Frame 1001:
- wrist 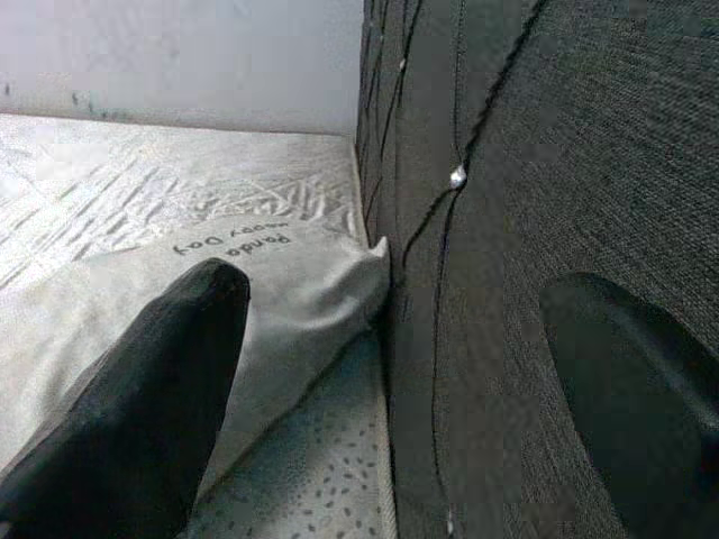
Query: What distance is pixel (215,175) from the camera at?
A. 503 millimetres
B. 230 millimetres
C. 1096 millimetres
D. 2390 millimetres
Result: C. 1096 millimetres
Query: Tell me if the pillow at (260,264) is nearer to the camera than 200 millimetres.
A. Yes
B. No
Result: B. No
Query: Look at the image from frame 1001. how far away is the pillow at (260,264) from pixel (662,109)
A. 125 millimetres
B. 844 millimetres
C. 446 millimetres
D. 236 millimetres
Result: C. 446 millimetres
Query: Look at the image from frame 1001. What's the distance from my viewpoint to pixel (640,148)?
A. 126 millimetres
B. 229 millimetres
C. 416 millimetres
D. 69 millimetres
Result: A. 126 millimetres
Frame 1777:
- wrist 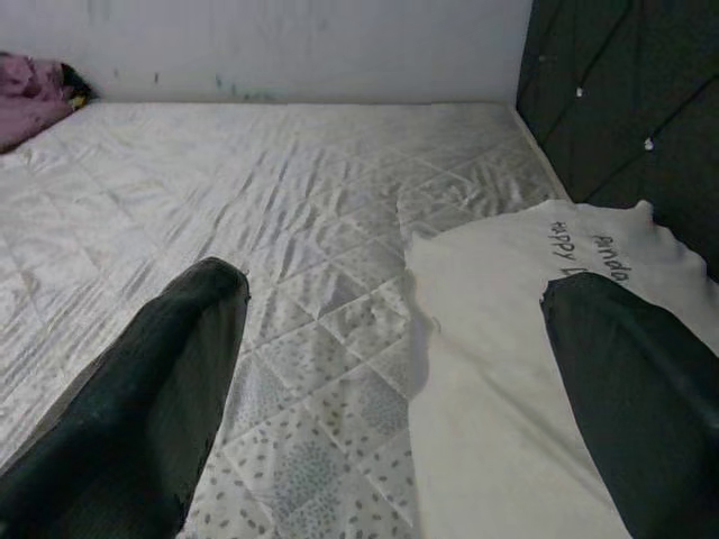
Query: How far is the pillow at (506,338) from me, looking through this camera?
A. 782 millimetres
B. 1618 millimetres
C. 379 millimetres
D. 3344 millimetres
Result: C. 379 millimetres
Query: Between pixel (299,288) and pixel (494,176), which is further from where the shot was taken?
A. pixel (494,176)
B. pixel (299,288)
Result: A. pixel (494,176)
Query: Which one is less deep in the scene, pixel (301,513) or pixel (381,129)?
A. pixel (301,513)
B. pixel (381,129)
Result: A. pixel (301,513)
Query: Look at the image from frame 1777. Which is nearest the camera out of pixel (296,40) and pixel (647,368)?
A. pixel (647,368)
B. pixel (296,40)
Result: A. pixel (647,368)
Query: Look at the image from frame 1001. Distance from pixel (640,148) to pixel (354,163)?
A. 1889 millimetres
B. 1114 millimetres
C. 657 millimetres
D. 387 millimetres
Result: B. 1114 millimetres
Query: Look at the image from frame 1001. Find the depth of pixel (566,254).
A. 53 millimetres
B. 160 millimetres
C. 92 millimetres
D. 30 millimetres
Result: B. 160 millimetres
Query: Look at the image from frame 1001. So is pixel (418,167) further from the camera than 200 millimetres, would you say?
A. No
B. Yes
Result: B. Yes
